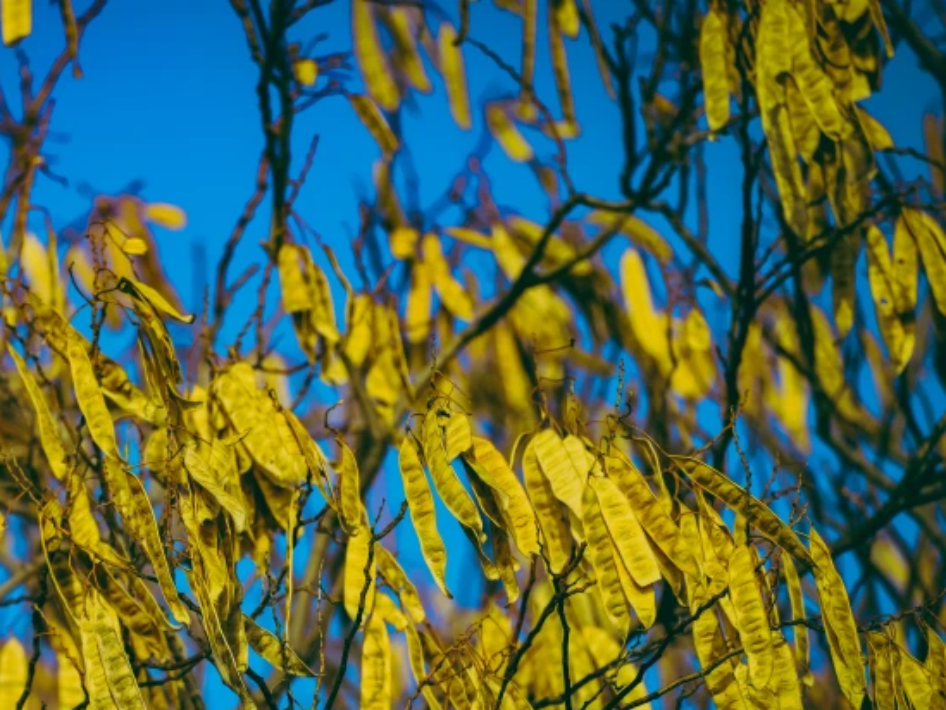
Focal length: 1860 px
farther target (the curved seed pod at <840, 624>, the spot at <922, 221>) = The spot at <922, 221>
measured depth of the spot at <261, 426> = 5.3ft
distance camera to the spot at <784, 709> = 4.6ft
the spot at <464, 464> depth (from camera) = 4.8ft
